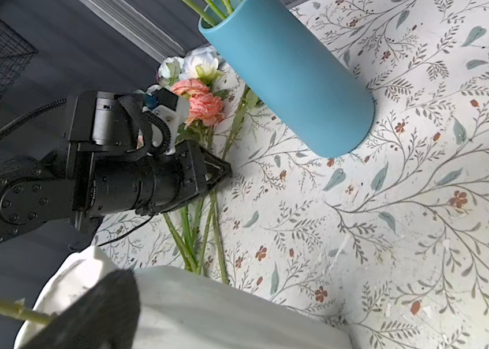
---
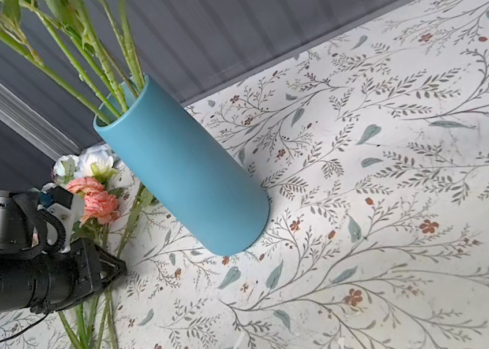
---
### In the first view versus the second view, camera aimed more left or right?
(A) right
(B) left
B

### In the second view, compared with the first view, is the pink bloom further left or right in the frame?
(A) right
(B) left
B

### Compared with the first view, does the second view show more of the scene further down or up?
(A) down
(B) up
B

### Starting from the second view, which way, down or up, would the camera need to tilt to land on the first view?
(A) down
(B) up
A

